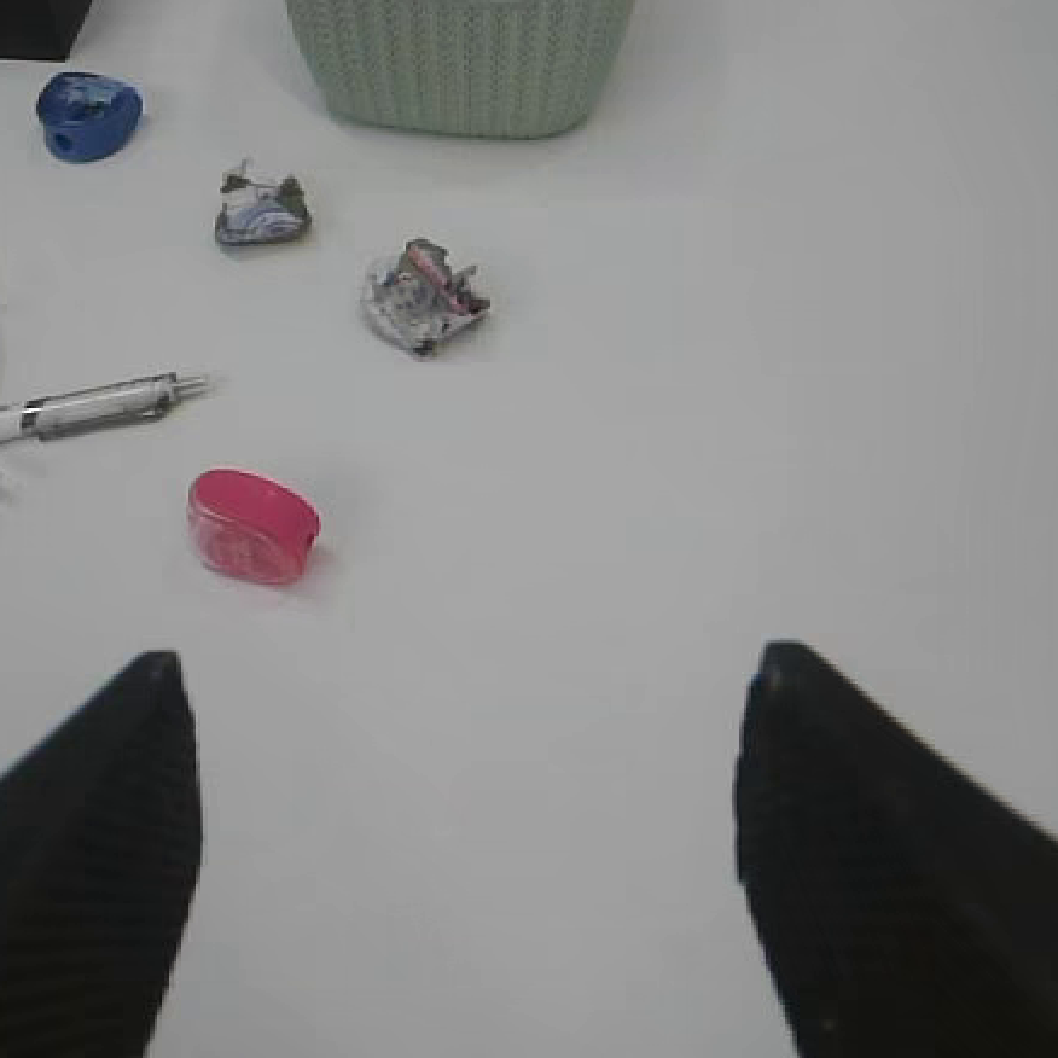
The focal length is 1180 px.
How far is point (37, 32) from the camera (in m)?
0.530
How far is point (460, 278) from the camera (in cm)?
43.1
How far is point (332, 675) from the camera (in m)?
0.362
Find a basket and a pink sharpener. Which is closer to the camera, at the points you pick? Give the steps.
Basket: at (464, 13), depth ≈ 47.8 cm
Pink sharpener: at (257, 522), depth ≈ 35.5 cm
Depths: 35.5 < 47.8
Closer: pink sharpener
